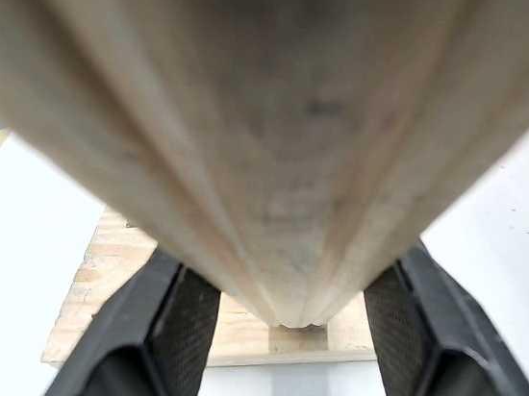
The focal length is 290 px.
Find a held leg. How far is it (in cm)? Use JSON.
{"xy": [286, 108], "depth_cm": 3.8}
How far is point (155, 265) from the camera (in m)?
0.065
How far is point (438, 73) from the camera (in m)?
0.036
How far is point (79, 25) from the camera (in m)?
0.035
